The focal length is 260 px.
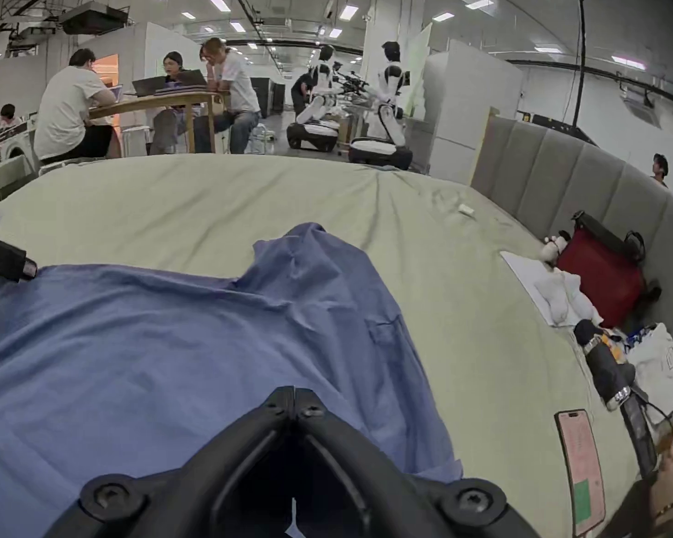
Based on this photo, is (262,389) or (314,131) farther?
(314,131)

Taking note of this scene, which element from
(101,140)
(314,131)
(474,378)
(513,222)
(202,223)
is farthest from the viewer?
(314,131)

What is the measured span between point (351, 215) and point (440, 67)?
10.251 ft

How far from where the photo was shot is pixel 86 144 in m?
1.056

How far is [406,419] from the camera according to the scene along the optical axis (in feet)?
0.588

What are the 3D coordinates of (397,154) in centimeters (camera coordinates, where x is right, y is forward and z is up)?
(67.8, 260.8, 122.0)

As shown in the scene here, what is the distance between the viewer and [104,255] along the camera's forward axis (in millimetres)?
285

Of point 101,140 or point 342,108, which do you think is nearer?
point 101,140

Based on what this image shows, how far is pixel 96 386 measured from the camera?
0.472 feet

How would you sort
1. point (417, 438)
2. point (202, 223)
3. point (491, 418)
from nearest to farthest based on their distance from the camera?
1. point (417, 438)
2. point (491, 418)
3. point (202, 223)

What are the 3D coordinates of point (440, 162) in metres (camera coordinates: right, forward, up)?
(1.234, 2.770, 1.227)

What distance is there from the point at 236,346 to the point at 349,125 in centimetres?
430.5

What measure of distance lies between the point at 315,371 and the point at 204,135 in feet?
7.789

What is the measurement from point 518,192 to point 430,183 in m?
0.330

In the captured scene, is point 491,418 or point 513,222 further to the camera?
point 513,222

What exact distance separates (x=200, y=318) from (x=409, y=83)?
119.37 inches

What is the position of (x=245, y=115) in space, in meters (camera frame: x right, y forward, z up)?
(-0.700, 1.802, 1.259)

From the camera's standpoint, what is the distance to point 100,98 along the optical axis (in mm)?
973

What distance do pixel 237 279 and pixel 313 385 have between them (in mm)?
161

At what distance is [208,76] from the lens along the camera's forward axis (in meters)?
1.581

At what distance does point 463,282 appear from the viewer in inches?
15.41

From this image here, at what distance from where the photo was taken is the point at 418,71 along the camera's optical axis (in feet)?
8.611

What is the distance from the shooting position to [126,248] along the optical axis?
0.308 m
